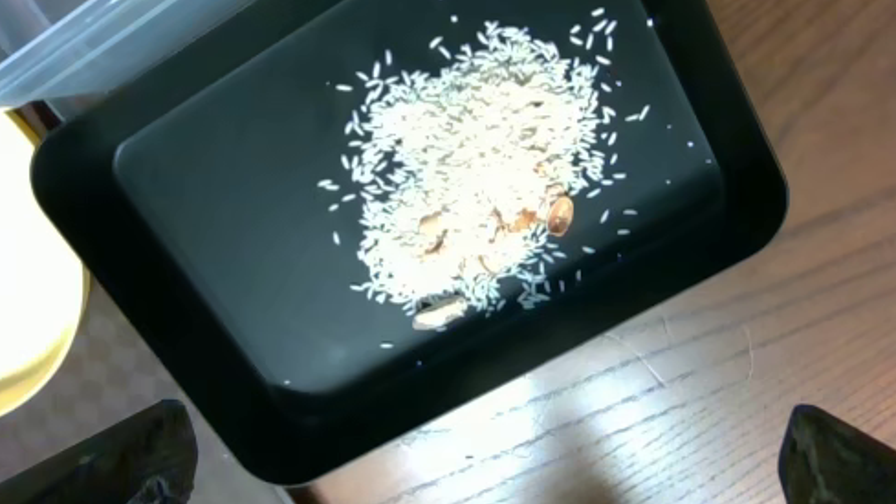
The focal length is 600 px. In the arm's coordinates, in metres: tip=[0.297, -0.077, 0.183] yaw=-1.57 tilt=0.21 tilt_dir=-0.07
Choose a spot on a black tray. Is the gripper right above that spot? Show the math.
Black tray: at (178, 175)
Spot straight below the gripper: (476, 223)
Error right in the image: about -0.139 m
Error up in the image: about 0.021 m
Image right, in the arm's axes = (cos(yaw), sin(yaw)) = (cos(-1.57), sin(-1.57)) = (0.001, -1.000)
Image up, in the arm's axes = (-sin(yaw), cos(yaw)) = (1.000, 0.001)
Move = error right * image right + error up * image up = -0.139 * (0.001, -1.000) + 0.021 * (1.000, 0.001) = (0.021, 0.139) m
New position = tip + move = (0.297, -0.077) + (0.021, 0.139) = (0.318, 0.062) m
Length of the move = sqrt(0.021^2 + 0.139^2) = 0.141 m
Lined up (within 0.02 m)? 0.141 >= 0.02, so no
